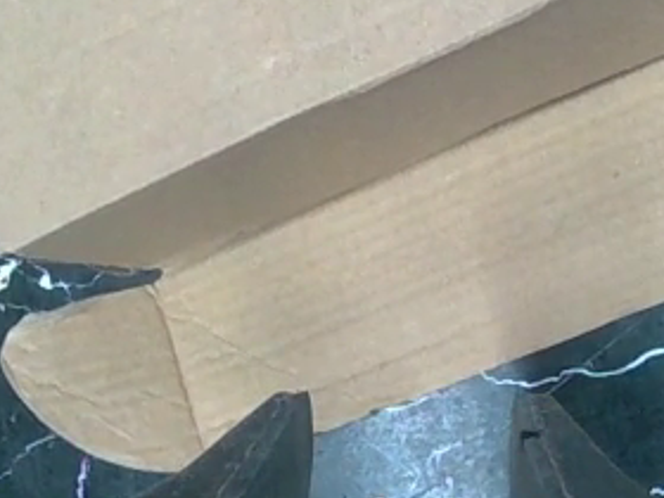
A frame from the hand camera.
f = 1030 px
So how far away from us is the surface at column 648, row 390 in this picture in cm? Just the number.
21.2
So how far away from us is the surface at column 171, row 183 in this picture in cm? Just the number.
19.5
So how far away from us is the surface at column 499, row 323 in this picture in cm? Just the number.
22.3
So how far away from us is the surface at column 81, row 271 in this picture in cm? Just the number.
25.9
